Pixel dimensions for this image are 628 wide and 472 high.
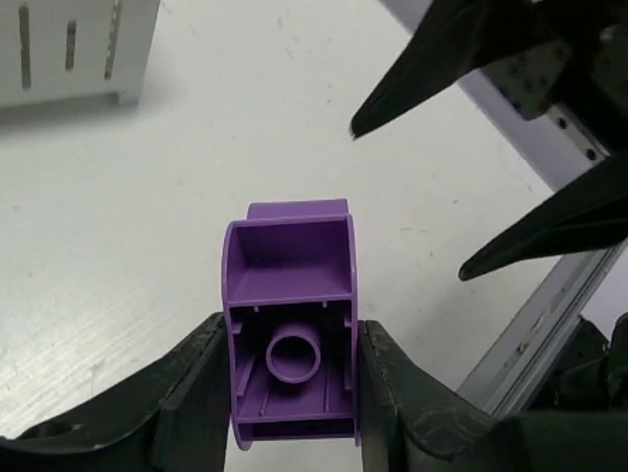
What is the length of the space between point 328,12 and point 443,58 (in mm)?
461

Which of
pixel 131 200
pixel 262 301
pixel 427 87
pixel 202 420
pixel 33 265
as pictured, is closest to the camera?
pixel 202 420

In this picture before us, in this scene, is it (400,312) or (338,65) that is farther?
(338,65)

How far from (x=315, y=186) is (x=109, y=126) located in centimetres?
19.2

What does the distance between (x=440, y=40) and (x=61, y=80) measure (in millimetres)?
319

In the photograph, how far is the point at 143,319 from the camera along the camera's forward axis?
41.6 centimetres

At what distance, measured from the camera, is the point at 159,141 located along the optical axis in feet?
1.62

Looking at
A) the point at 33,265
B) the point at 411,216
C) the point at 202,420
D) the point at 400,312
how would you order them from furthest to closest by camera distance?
the point at 411,216
the point at 400,312
the point at 33,265
the point at 202,420

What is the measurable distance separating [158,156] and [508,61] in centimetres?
31.8

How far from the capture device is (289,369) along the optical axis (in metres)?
0.14

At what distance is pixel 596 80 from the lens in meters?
0.23

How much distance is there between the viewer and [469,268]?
230 mm

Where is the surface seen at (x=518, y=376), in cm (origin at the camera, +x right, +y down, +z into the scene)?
(20.0, 13.7, 53.5)

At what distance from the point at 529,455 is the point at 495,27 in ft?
0.85

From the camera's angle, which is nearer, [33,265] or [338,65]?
[33,265]

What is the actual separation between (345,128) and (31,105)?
297mm

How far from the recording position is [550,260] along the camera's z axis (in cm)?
63.5

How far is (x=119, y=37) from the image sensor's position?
427 millimetres

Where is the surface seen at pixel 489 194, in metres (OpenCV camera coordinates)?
(0.202, -0.047, 0.641)

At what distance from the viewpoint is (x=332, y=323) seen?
0.467ft

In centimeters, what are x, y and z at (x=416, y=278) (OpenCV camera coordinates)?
(10.0, 4.2, 54.1)

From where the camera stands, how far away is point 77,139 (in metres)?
0.46

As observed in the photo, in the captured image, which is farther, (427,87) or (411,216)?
(411,216)
